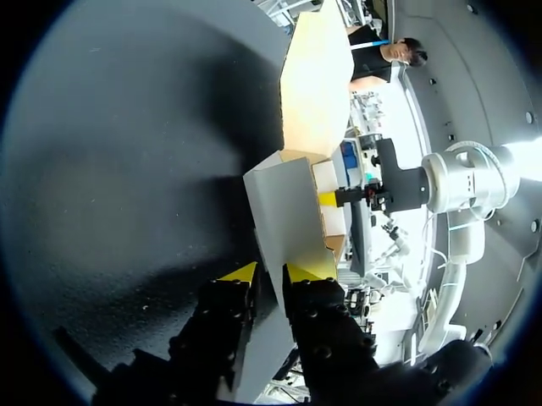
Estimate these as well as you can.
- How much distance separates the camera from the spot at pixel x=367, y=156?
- roughly 400 cm
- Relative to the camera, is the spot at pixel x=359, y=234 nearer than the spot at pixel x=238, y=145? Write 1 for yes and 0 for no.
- 0
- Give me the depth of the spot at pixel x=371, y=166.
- roughly 403 cm
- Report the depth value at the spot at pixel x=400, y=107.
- roughly 335 cm
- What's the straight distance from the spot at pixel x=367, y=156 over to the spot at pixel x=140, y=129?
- roughly 477 cm
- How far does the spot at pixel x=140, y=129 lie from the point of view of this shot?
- roughly 8 cm
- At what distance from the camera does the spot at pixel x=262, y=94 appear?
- roughly 20 cm
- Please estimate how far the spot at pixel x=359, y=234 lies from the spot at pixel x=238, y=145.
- roughly 134 cm
